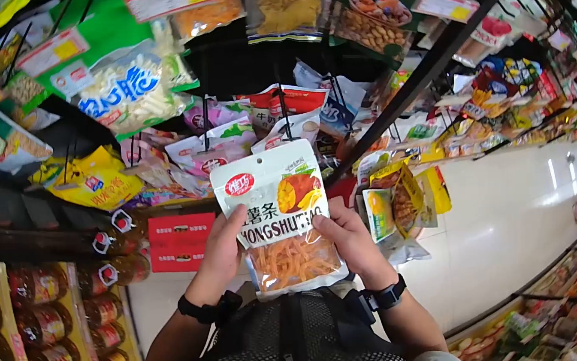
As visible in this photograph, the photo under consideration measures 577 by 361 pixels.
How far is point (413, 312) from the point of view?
35.0 cm

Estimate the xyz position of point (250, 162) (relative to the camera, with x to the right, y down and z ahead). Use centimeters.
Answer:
(-5.5, -2.6, 38.3)

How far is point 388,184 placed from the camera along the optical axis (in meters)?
0.944

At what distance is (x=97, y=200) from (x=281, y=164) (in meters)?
0.771

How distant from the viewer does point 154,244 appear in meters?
1.113

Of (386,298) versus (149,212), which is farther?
(149,212)

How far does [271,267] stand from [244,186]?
129mm

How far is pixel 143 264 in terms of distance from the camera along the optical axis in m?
1.209

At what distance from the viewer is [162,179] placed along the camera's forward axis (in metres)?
0.783

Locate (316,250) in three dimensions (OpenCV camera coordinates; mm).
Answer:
(43, 109, 400)

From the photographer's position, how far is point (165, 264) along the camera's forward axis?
42.01 inches

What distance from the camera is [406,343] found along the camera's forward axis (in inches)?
12.90

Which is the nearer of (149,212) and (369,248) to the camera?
(369,248)

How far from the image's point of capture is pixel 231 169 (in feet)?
1.255

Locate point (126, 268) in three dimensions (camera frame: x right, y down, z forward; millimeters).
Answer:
(-812, 444, 1093)

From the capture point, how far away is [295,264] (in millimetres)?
383

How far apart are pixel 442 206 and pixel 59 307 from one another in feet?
4.962

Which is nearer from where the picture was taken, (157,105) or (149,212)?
(157,105)

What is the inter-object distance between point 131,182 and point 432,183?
1.050 metres

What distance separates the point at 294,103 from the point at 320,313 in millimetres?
595

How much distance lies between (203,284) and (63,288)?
0.894 metres
